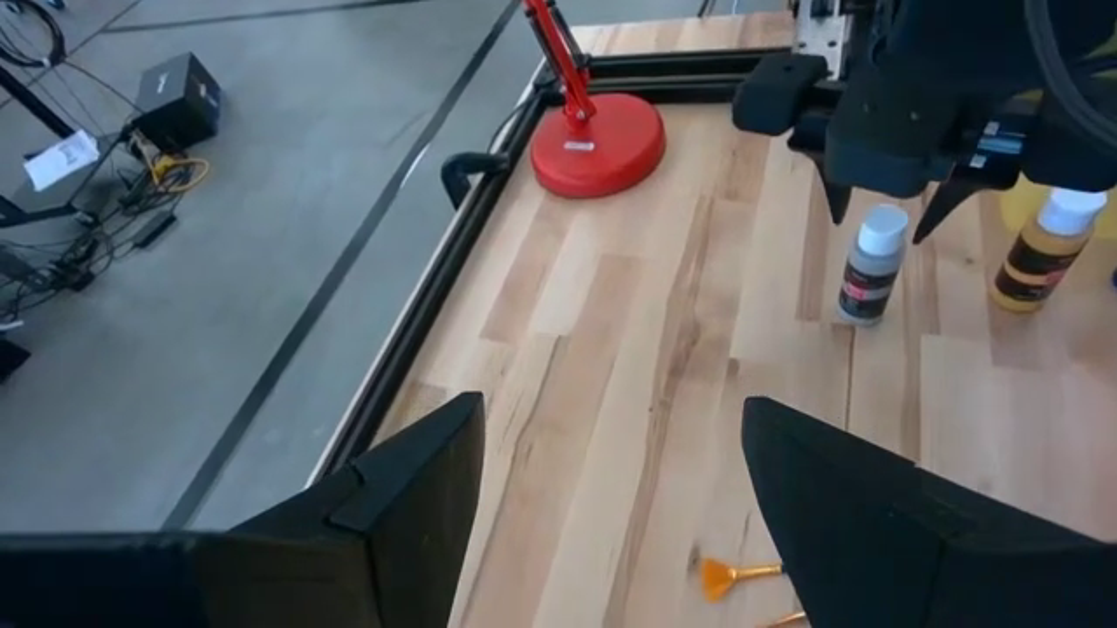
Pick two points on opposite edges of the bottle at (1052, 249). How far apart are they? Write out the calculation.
Real span ≈ 3.4 cm
Edge pixels: (1023, 229), (1070, 262)
Span in the image = √((1070 − 1023)² + (262 − 229)²) = 57 px
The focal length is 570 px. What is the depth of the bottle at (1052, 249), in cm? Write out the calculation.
Depth = focal length × real span / span in the image = 570 × 3.4 / 57 = 34.0 cm
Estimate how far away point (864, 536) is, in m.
0.071
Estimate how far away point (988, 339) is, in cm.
39.9
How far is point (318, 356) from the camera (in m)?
1.728
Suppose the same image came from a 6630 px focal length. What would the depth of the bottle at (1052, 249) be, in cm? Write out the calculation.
Depth = focal length × real span / span in the image = 6630 × 3.4 / 57 = 395.5 cm
